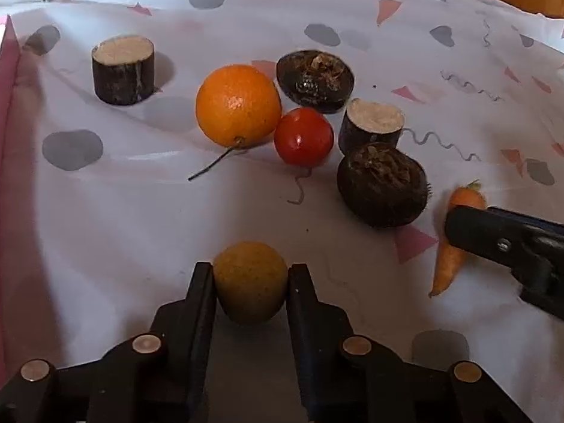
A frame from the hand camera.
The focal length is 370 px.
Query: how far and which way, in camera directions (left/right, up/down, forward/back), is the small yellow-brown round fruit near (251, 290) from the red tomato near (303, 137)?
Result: 2.5cm to the left, then 5.2cm down, then 6.2cm back
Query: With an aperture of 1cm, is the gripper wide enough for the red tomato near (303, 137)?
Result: No
